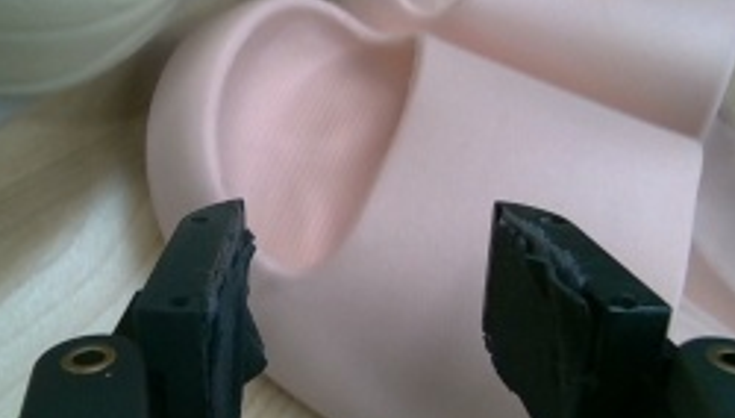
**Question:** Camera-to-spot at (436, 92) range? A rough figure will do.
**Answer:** roughly 7 inches

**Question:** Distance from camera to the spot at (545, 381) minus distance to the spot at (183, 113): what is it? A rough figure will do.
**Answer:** roughly -3 inches

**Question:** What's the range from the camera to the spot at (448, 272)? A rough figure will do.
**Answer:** roughly 6 inches

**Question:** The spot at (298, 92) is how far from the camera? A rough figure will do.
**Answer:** roughly 7 inches

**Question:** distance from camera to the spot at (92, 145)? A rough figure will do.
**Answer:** roughly 7 inches

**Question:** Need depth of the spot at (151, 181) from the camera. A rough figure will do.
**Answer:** roughly 7 inches

